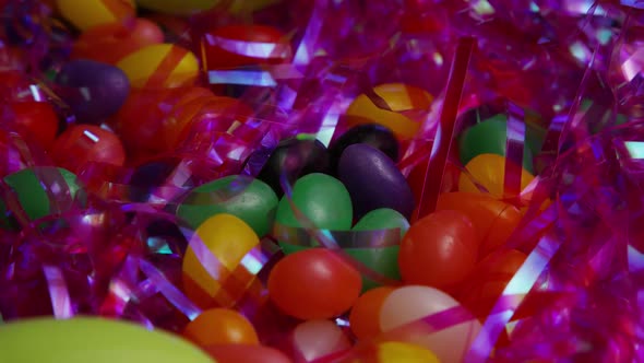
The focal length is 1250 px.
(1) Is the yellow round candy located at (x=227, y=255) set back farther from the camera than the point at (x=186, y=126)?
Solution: No.
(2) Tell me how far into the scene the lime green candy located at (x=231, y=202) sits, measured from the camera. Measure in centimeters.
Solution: Around 23.8 centimeters.
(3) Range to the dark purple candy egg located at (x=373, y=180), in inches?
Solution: The camera is 9.5 inches from the dark purple candy egg located at (x=373, y=180).
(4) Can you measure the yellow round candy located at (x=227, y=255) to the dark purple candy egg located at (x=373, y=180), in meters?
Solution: ~0.035 meters
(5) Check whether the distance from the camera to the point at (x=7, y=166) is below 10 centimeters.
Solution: No.
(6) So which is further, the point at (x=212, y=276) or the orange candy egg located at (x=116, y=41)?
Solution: It's the orange candy egg located at (x=116, y=41).
